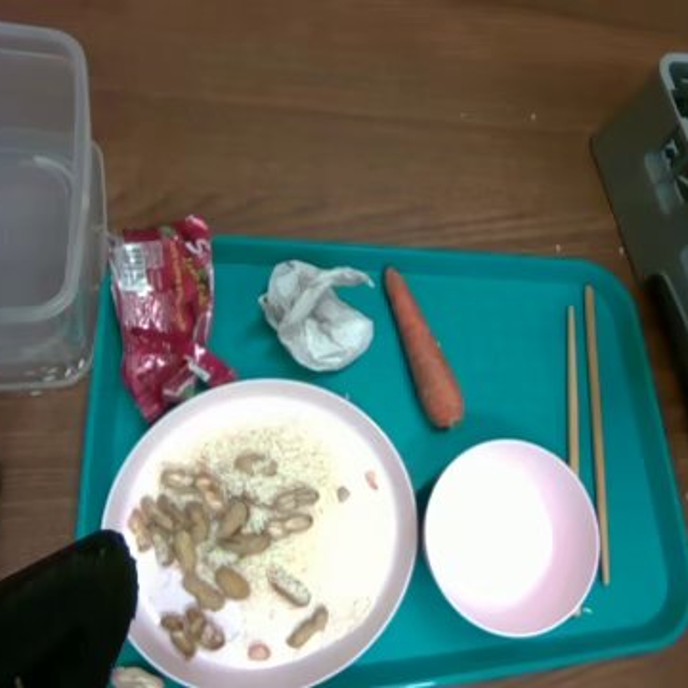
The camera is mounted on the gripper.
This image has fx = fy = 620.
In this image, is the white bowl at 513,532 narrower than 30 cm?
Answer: yes
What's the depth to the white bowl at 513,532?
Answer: 43.1 cm
